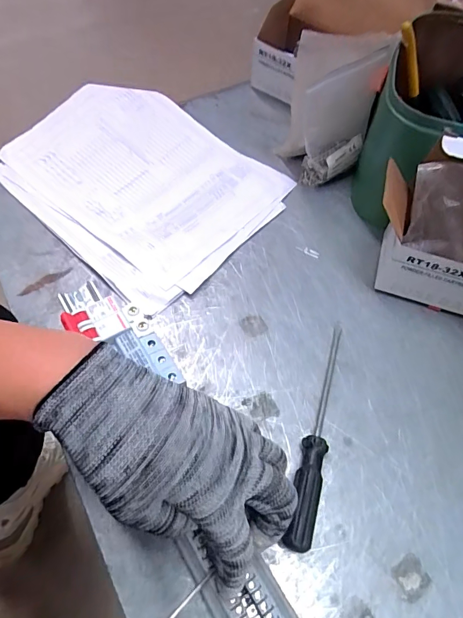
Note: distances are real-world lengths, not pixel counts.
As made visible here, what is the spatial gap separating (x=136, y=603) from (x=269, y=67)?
0.608 m

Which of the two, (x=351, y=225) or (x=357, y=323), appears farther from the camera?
(x=351, y=225)

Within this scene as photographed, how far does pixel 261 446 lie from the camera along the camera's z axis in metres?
0.247

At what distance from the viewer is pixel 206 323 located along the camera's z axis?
39.6 centimetres

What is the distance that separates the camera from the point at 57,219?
1.495 feet

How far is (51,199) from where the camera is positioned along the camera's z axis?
47.1 centimetres

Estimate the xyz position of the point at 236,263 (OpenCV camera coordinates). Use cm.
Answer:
(0.5, -4.9, 43.5)

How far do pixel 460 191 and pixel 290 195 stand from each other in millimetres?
191

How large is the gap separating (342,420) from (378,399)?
0.140ft

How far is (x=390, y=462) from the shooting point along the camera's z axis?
337mm

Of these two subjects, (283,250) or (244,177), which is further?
(244,177)

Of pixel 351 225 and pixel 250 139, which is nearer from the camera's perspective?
pixel 351 225

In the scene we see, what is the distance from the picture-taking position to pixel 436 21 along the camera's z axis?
0.454 m

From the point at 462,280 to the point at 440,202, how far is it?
0.252 feet

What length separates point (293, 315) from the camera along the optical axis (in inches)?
15.88

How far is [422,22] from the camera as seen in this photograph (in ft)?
1.494

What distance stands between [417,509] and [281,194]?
0.347 m

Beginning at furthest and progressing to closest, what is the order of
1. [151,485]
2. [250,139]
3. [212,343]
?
[250,139] → [212,343] → [151,485]

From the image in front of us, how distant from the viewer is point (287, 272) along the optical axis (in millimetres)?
430

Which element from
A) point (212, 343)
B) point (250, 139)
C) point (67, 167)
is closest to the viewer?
point (212, 343)

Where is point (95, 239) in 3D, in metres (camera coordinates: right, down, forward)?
(-0.146, -0.074, 0.436)

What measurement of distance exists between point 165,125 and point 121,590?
19.02 inches

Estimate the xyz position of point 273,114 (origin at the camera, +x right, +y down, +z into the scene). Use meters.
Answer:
(0.059, -0.277, 0.578)
